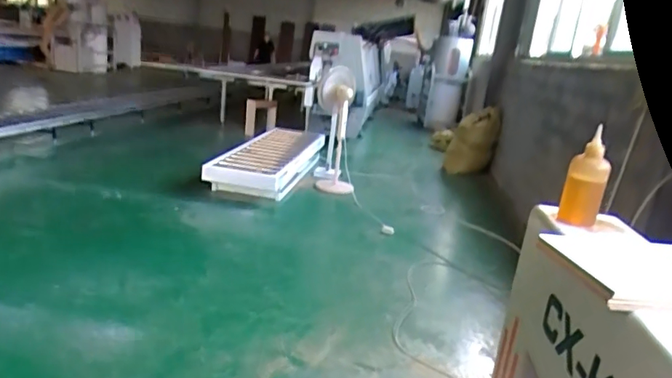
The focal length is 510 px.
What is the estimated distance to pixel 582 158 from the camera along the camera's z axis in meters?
0.802

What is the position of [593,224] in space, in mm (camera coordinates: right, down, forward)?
(423, 58, 833)

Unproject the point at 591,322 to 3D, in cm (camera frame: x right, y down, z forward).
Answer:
(30.5, 15.9, 60.5)

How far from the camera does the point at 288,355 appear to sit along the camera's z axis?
252.3cm

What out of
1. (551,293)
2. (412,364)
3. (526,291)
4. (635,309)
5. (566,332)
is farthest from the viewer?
(412,364)

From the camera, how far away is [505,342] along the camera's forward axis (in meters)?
0.915

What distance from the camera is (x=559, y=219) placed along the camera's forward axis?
2.754ft

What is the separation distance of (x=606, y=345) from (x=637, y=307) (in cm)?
5.8

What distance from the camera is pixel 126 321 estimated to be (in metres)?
2.508

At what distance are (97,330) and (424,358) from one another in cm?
165.2

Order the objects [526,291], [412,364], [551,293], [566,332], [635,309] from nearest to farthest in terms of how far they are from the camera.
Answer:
[635,309]
[566,332]
[551,293]
[526,291]
[412,364]

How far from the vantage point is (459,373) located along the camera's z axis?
102.89 inches

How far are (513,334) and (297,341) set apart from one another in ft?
6.387

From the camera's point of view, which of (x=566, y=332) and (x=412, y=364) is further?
(x=412, y=364)

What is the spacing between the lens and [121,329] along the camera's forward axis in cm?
250.0

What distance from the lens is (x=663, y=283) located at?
57.8 cm

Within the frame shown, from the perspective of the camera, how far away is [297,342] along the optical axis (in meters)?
2.685

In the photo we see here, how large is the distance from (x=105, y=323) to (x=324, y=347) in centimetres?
110.9

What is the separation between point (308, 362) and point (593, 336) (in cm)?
213.9

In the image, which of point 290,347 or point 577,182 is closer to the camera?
point 577,182

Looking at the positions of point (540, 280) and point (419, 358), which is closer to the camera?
point (540, 280)

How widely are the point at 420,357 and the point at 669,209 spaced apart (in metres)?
1.341

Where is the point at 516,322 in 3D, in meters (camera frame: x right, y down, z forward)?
(0.312, 0.231, 0.879)
